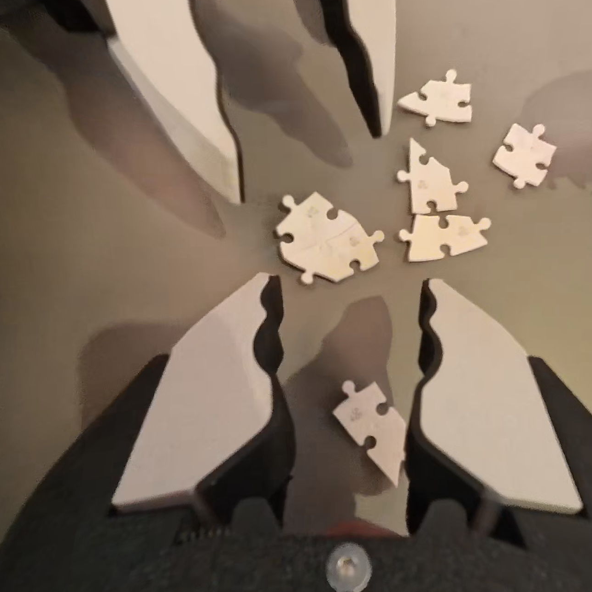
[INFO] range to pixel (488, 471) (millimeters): 59
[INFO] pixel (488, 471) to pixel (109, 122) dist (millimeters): 231
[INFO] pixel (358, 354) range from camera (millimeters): 168
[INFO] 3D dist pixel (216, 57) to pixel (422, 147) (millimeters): 123
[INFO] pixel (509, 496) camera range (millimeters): 55
